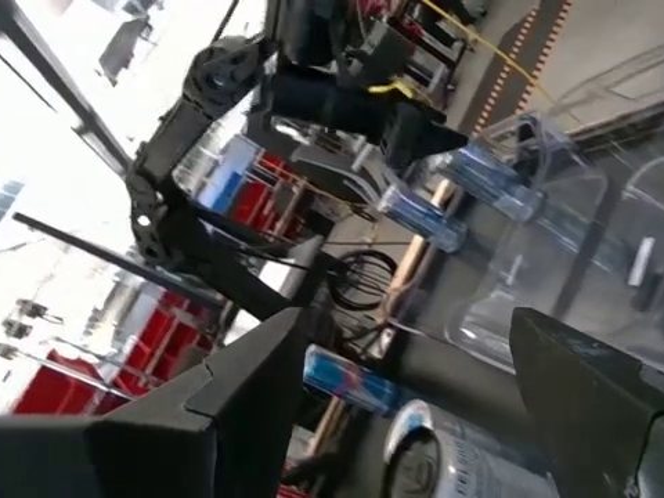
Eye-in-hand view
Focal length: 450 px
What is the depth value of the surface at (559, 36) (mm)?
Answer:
2912 millimeters
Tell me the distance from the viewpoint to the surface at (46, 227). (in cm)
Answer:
91.2 centimeters
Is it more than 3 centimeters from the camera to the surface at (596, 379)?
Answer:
yes
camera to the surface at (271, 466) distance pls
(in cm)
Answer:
8.5 centimeters
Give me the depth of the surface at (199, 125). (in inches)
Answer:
19.4 inches
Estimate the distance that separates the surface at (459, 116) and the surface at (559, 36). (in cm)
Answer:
115.0 centimeters
